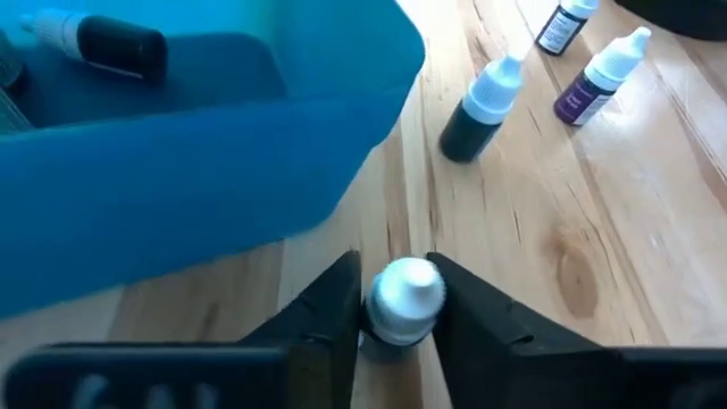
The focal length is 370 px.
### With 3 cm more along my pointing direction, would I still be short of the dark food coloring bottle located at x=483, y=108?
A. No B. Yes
B.

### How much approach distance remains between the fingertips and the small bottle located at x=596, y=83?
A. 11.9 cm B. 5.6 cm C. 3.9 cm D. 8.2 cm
D.

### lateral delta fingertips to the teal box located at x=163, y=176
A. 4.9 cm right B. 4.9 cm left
B.

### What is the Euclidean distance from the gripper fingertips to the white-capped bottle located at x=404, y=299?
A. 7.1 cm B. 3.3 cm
B.

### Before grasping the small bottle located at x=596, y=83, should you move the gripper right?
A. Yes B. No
A.

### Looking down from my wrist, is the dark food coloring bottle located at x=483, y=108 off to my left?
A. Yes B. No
B.

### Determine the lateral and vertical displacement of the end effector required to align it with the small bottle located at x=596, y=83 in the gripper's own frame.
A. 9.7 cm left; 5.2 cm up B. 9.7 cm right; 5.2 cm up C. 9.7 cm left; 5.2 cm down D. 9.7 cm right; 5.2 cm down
B.

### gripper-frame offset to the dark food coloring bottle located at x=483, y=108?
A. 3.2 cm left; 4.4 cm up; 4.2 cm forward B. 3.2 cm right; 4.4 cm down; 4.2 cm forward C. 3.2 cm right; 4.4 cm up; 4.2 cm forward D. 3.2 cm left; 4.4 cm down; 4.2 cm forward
C.

